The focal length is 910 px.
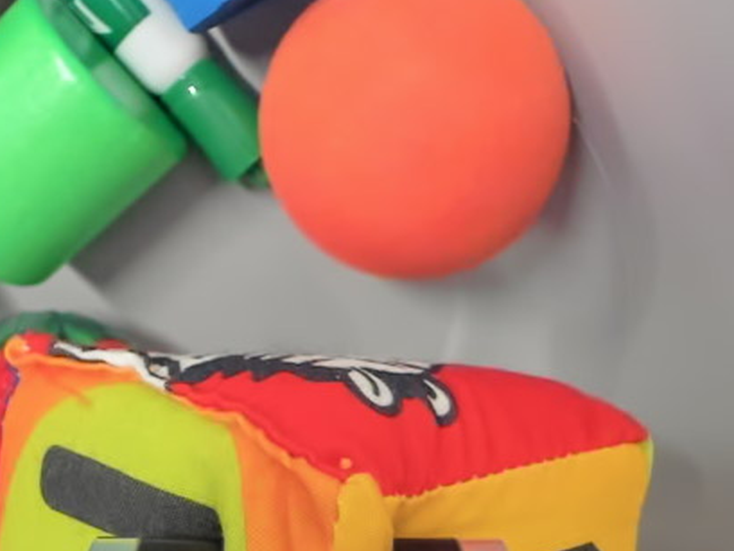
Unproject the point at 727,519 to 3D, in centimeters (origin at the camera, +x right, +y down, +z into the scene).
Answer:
(6.7, 4.5, 17.0)

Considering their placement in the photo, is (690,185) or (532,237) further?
(532,237)

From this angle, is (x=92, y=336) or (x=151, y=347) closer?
(x=92, y=336)

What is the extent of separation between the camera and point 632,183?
7.33 inches

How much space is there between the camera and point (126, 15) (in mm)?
191

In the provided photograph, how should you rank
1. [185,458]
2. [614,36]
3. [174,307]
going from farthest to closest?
1. [174,307]
2. [614,36]
3. [185,458]

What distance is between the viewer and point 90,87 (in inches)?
6.81

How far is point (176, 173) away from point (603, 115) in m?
0.10

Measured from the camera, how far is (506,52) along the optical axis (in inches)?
6.38

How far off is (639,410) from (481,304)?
0.04 meters

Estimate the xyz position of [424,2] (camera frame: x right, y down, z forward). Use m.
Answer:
(0.010, -0.047, 0.161)

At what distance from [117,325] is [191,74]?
0.07m

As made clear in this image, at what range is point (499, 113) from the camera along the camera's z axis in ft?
0.53

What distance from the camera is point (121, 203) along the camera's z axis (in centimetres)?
19.1

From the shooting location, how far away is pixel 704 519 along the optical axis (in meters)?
0.17

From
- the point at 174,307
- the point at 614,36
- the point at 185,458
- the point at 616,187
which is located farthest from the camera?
the point at 174,307

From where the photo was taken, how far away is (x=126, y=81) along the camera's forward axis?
0.19 meters

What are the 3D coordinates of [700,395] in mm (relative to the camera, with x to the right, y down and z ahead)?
(66, 24, 182)

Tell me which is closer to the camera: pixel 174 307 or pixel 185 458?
pixel 185 458

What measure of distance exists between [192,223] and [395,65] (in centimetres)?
7.8

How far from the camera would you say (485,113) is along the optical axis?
0.16 meters

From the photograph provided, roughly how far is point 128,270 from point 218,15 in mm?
70
